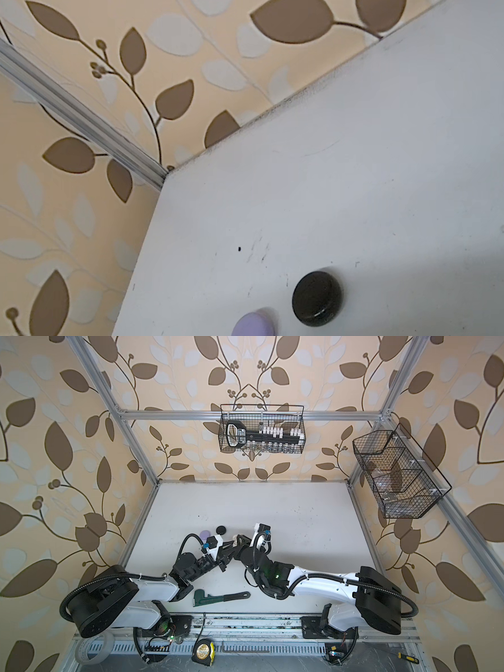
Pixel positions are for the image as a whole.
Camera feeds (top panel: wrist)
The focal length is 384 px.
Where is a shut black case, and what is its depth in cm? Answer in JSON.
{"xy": [317, 298], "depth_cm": 34.8}
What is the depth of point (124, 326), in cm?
60.3
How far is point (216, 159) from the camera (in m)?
0.675
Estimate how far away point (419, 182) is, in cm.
35.8
